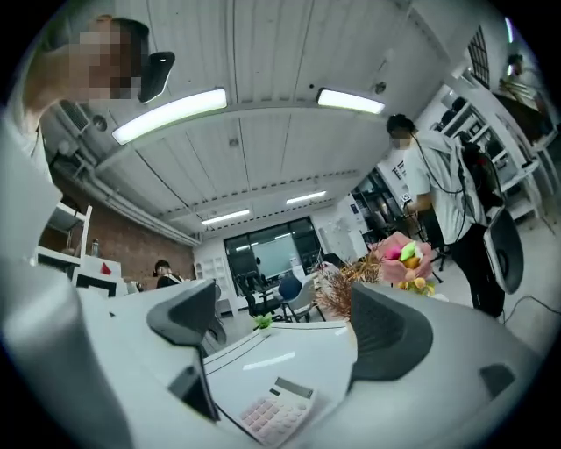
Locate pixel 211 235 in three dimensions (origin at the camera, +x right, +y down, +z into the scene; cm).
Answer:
(-233.9, 57.6, 424.4)

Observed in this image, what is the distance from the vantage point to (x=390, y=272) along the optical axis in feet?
4.462

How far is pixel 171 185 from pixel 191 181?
39.7 cm

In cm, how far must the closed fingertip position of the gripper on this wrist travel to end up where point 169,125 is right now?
180.4

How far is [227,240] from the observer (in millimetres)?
4439

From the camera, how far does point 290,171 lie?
2.840m

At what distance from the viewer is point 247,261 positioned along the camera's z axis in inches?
169.08

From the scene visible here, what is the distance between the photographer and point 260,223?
4692mm

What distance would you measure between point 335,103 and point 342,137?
118.8cm

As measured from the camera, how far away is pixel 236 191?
286.9cm

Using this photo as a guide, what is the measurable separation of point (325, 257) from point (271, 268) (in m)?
2.455

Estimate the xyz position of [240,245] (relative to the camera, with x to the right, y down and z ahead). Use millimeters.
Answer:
(-1354, 946, 4436)

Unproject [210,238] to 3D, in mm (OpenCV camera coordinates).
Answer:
(-2363, 665, 4221)

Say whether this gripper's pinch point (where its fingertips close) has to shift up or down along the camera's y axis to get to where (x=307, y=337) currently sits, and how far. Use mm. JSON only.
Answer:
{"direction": "down", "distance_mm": 399}

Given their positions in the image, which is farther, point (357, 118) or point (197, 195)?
point (197, 195)

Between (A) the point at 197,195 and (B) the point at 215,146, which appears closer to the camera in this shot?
(B) the point at 215,146

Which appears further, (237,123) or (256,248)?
(256,248)

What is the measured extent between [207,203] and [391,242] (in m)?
3.700

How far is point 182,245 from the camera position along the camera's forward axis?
3.486 metres

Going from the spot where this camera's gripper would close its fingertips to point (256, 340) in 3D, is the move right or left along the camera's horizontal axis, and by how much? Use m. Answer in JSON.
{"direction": "left", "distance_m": 0.096}

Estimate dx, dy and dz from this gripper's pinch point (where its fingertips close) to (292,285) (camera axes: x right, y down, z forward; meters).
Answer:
(0.235, 1.146, 2.114)

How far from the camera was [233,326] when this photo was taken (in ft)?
8.037

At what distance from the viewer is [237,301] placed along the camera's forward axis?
378.6cm

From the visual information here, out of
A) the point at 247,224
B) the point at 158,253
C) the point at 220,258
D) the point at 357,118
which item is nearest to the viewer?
the point at 357,118

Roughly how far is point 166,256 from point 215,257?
1571 mm

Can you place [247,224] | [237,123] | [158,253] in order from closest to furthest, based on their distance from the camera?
[237,123]
[158,253]
[247,224]

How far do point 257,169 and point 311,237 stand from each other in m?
3.279
